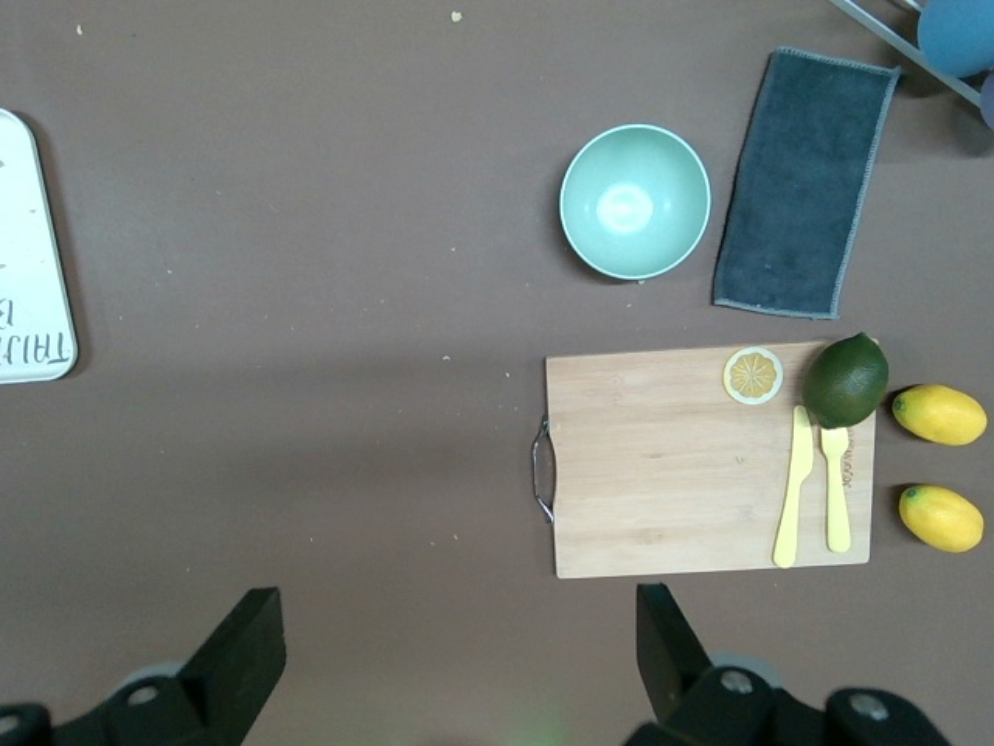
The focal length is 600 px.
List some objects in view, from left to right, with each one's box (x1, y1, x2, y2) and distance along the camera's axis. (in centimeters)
white tray: [0, 109, 78, 384]; 61.4 cm
wooden cutting board: [547, 342, 876, 578]; 61.7 cm
turquoise bowl: [559, 124, 711, 280]; 57.4 cm
dark blue cloth: [713, 48, 901, 319]; 56.6 cm
lemon slice: [724, 347, 784, 404]; 59.6 cm
yellow knife: [773, 406, 814, 569]; 60.7 cm
yellow lemon: [891, 384, 988, 446]; 56.7 cm
yellow lemon: [899, 485, 983, 553]; 58.0 cm

